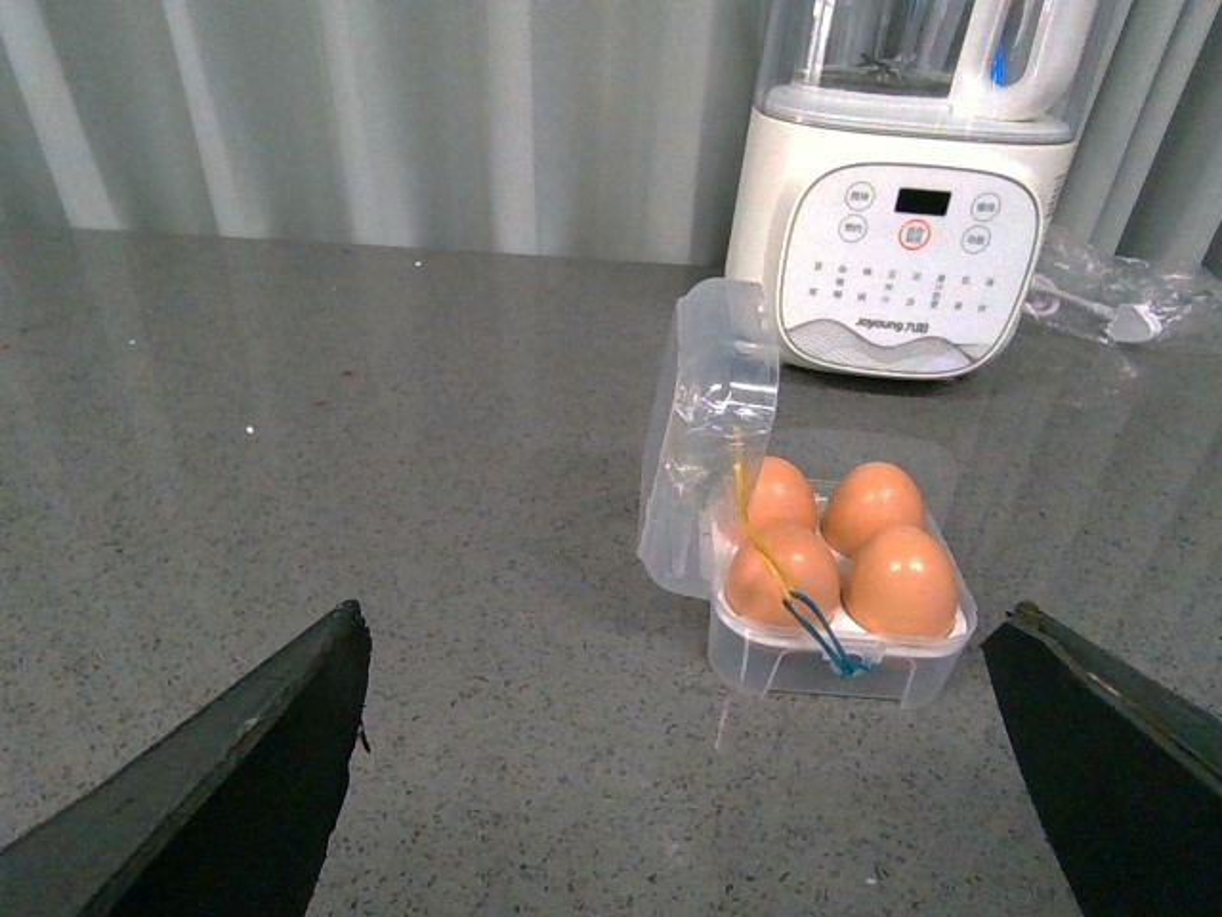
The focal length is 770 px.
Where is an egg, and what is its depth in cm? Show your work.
Location: (902, 591)
Opposite edges: (848, 576), (954, 584)
Apparent size = sqrt((954 - 848)**2 + (584 - 576)**2) = 106 px
Actual size ~ 3.7 cm
Distance = focal length * actual size / apparent size = 770 * 3.7 / 106 = 26.9 cm
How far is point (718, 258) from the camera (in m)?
0.751
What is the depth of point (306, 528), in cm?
37.2
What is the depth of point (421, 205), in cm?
73.9
